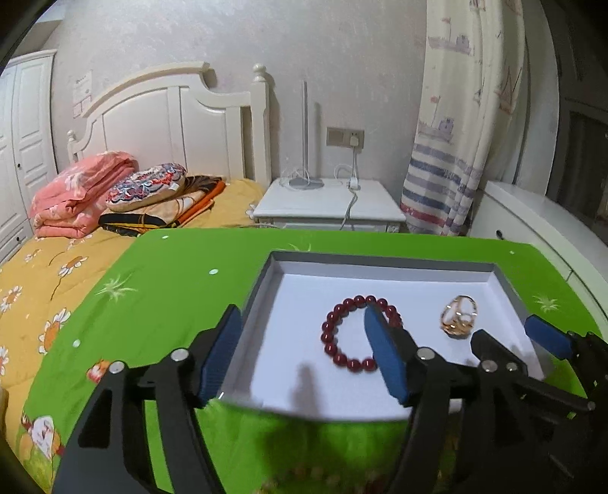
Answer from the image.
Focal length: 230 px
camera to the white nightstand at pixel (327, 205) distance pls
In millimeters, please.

800 millimeters

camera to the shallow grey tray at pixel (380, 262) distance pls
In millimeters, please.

250 millimeters

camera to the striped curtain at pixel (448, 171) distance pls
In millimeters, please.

682 millimeters

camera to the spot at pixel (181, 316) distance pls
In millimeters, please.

213 millimeters

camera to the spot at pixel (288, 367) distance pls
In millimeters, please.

172 millimeters

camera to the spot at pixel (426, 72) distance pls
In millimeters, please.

600 millimeters

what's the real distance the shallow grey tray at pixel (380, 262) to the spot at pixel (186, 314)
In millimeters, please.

215 millimeters

